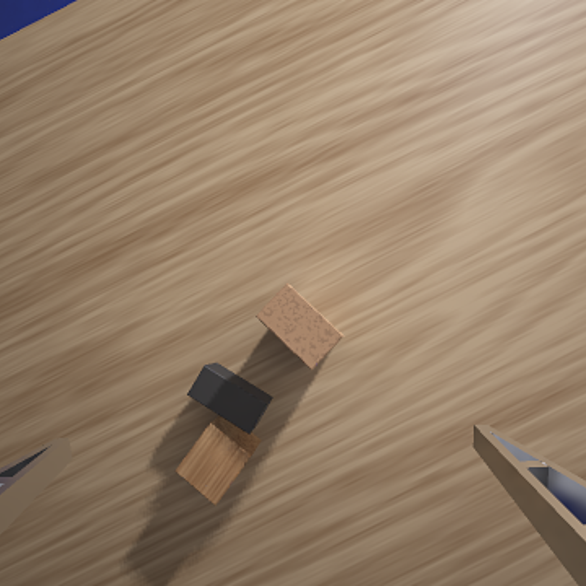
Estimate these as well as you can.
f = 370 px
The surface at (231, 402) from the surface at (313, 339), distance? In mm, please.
85
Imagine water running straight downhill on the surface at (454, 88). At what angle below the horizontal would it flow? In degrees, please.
0
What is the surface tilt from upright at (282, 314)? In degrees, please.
90
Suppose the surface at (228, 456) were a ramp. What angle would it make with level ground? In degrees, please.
0
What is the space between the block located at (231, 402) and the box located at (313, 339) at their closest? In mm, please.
42
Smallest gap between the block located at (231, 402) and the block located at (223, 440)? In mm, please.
4
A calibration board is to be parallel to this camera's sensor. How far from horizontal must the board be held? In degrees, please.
9
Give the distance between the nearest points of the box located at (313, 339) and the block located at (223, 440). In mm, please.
72
